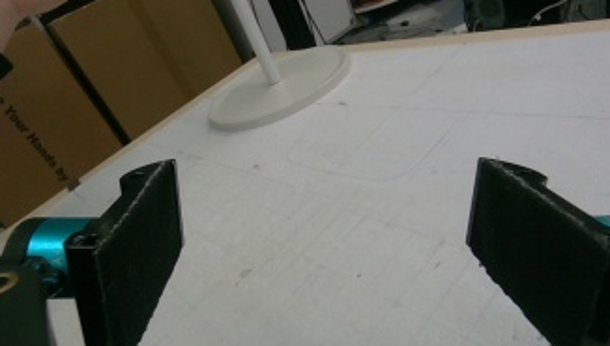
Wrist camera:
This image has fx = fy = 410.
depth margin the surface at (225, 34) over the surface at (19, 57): 66.9 centimeters.
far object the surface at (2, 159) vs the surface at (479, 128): The surface at (2, 159).
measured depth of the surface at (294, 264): 27.0 centimeters.
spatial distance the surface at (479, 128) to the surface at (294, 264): 17.2 centimeters.
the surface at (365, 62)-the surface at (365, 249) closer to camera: The surface at (365, 249).
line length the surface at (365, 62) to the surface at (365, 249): 32.3 centimeters.
